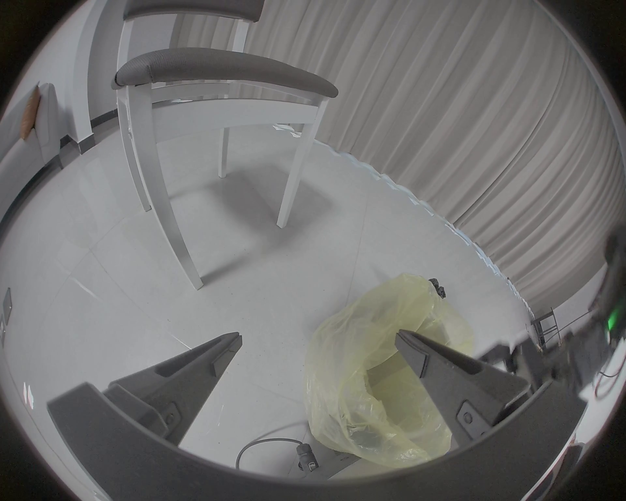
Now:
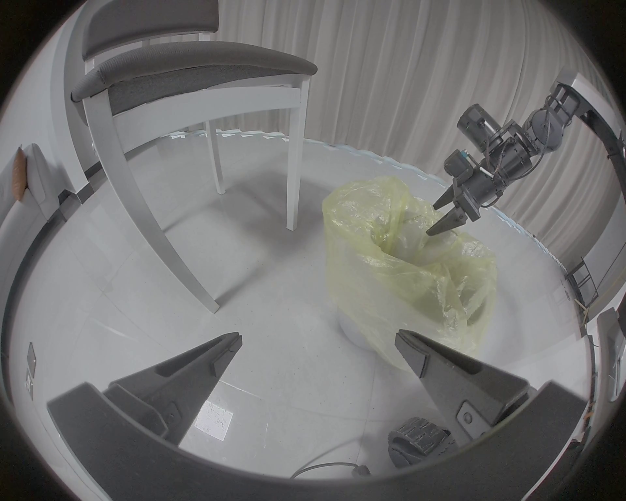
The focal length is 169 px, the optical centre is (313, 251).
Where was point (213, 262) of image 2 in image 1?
[203, 242]
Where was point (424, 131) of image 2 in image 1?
[425, 159]
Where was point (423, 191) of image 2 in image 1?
[410, 215]
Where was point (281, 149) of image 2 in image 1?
[287, 145]
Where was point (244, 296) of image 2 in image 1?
[227, 279]
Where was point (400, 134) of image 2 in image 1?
[403, 156]
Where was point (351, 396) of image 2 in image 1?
[306, 384]
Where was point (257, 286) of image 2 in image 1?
[240, 272]
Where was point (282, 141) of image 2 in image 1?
[290, 135]
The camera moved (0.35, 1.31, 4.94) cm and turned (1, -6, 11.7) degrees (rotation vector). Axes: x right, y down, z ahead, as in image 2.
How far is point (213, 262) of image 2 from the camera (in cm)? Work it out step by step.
In image 1: (203, 242)
Lens distortion: too large to triangulate
Depth by eye ≈ 43.3 cm
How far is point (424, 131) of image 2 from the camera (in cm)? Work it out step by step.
In image 1: (425, 159)
Lens distortion: too large to triangulate
Depth by eye ≈ 94.3 cm
